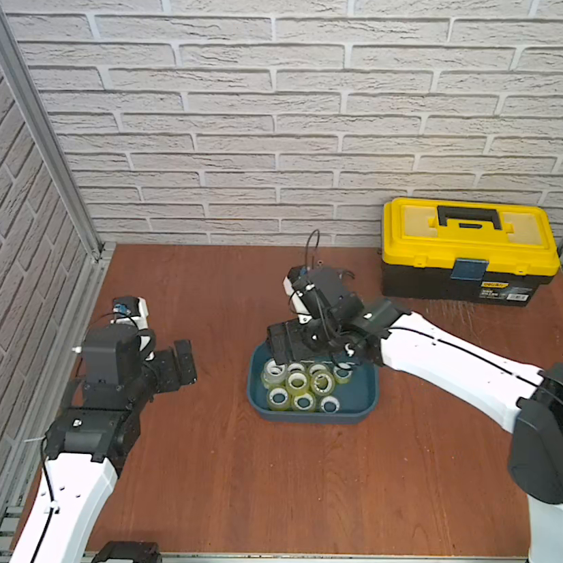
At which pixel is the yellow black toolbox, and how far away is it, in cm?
(497, 253), 100.4 cm
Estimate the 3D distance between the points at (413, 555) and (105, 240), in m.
0.998
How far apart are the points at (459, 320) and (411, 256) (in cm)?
20.6
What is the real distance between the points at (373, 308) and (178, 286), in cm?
64.4
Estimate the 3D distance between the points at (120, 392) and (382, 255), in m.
0.633
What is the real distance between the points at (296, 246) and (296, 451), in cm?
53.6
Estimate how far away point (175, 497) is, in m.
0.855
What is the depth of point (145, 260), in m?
1.216
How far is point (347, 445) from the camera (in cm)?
91.8
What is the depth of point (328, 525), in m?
0.832
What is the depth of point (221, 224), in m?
1.218
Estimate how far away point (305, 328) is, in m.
0.776
